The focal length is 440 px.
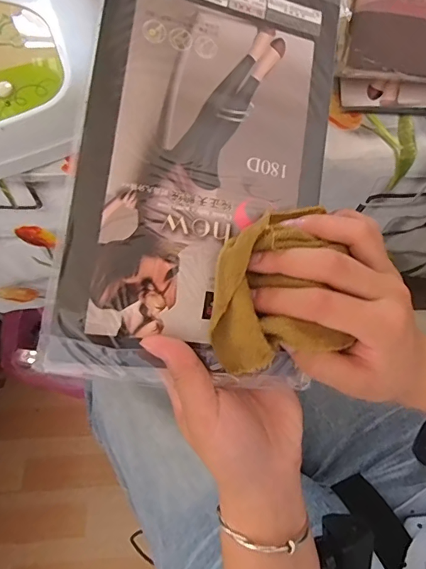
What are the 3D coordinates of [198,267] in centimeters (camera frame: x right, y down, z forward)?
(-0.7, -1.0, 25.0)

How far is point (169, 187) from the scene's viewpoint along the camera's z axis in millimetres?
248

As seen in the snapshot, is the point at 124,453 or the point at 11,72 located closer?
the point at 11,72

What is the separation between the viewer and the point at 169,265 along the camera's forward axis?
24.7 cm

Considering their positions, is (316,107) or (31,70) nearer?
(316,107)

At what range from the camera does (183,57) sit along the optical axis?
25.2 centimetres

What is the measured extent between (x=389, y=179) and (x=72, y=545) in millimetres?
959

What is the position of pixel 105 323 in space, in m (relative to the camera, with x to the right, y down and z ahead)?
(-0.056, 0.020, 0.242)

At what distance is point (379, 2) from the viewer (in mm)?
381

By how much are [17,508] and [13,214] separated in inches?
31.65

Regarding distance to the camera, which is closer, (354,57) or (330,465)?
(354,57)

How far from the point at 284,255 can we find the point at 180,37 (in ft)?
0.463

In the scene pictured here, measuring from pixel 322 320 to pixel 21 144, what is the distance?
0.863ft

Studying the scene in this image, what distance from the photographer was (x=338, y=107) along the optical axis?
0.379 meters

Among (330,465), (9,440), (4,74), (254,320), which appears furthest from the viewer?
(9,440)

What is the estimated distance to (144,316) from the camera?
0.247 m

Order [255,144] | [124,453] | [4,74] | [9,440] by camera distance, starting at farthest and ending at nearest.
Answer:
[9,440] > [124,453] > [4,74] > [255,144]

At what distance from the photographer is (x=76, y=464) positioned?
1009 mm

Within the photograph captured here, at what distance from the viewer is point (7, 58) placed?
353mm

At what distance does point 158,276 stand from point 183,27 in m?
0.146

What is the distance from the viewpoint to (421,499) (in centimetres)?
40.7

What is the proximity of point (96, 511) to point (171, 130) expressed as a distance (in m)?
0.954

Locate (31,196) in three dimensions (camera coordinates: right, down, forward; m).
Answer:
(-0.157, -0.078, 0.395)
